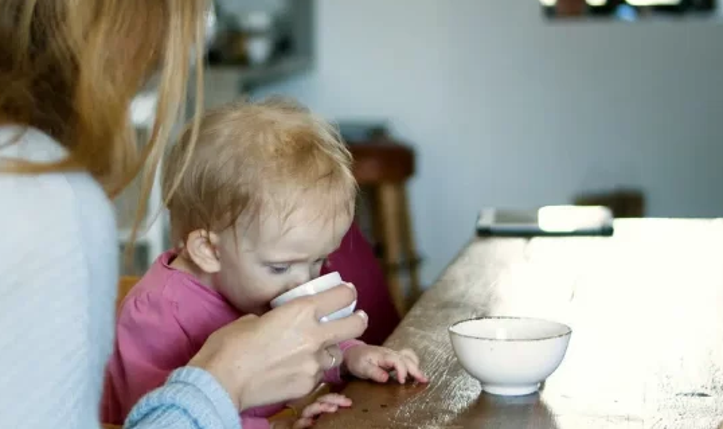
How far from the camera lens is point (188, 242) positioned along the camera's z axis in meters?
1.64

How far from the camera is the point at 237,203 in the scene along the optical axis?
1577 millimetres

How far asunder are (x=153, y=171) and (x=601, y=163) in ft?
14.3

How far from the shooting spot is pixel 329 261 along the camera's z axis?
2139 mm

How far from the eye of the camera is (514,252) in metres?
2.27

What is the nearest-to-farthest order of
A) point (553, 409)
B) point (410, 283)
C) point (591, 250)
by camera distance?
1. point (553, 409)
2. point (591, 250)
3. point (410, 283)

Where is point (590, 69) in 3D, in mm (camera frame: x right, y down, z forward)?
(916, -580, 5241)

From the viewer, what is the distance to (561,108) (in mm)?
5273

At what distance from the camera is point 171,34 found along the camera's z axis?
107 centimetres

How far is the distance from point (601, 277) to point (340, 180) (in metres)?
0.59

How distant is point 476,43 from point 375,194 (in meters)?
0.83

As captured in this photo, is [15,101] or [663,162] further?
[663,162]

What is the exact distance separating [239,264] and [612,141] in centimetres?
386

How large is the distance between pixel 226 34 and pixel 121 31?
442 cm

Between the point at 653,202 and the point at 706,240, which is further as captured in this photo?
the point at 653,202

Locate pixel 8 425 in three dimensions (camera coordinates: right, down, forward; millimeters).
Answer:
(-250, 149, 908)

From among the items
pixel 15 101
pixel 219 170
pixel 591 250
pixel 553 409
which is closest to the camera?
pixel 15 101

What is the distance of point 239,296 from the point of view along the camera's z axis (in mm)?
1623

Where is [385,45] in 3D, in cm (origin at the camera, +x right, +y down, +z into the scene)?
(10, -70, 535)

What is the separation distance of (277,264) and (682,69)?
3920 mm

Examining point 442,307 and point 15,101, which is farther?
point 442,307

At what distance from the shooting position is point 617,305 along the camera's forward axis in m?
1.79

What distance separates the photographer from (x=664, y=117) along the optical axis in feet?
17.1
